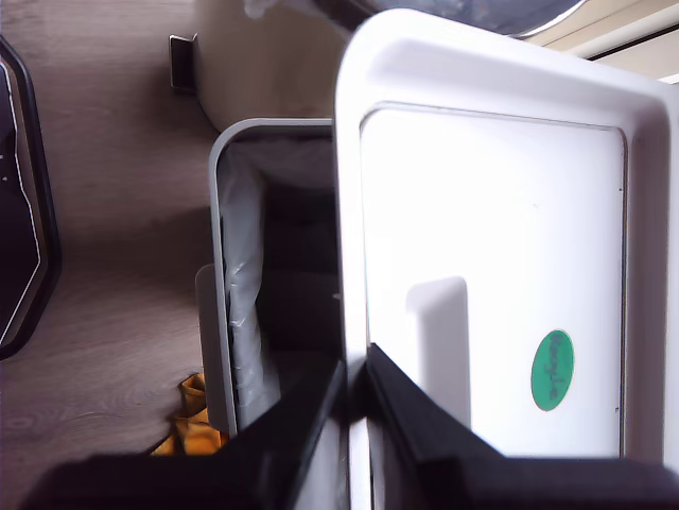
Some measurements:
Query: I want to know how far the bin near (x=218, y=256) is from the camera. (in metres) Tell me briefly.
Result: About 0.228 meters from the camera.
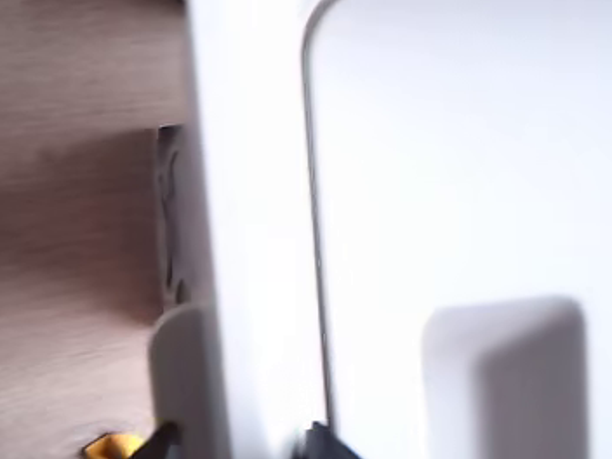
Query: I want to know how far the point at (x=322, y=299) is from the camera. (in metres) Tell me briefly.
Result: About 0.132 meters from the camera.
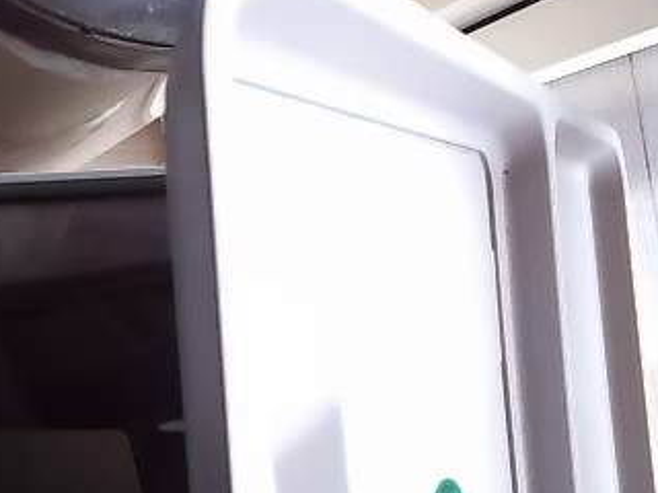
Query: I want to know how far the point at (x=221, y=362) is from the camera. (in metres) Tell me briefly.
Result: About 0.115 meters from the camera.
